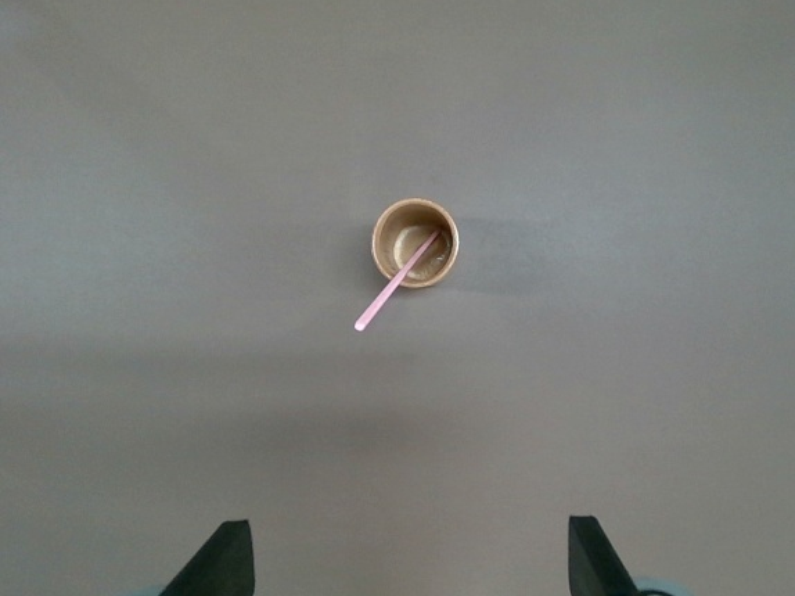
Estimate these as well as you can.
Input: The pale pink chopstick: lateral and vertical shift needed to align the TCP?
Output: left 35 mm, up 61 mm
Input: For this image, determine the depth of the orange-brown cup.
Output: 568 mm
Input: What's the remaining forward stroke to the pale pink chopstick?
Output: 312 mm
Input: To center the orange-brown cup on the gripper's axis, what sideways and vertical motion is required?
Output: left 23 mm, up 131 mm
